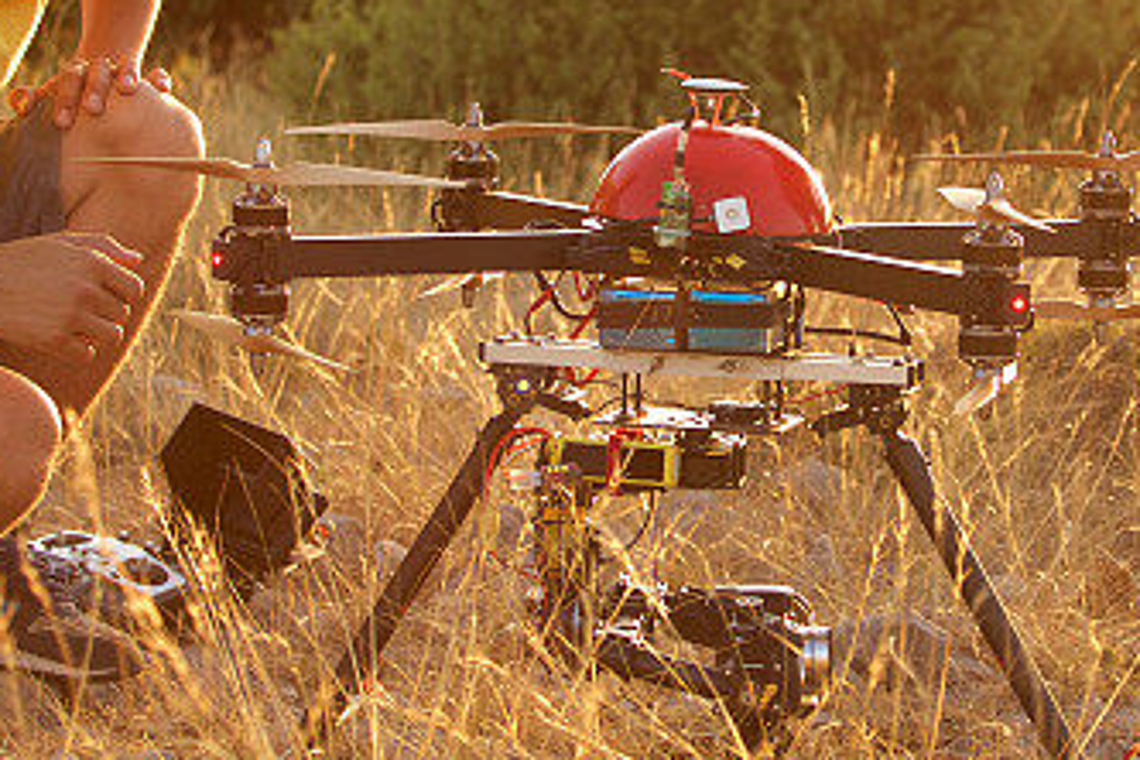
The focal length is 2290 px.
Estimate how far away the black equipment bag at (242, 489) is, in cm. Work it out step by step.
Edge pixels: (182, 416), (297, 555)
Actual size ~ 31.9 cm
Apparent size = sqrt((297 - 182)**2 + (555 - 416)**2) = 180 px
Distance = focal length * actual size / apparent size = 2290 * 31.9 / 180 = 405.8 cm
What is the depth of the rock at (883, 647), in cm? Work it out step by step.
Edge pixels: (830, 651), (952, 651)
Actual size ~ 21.7 cm
Apparent size = 952 - 830 = 122 px
Distance = focal length * actual size / apparent size = 2290 * 21.7 / 122 = 407.3 cm
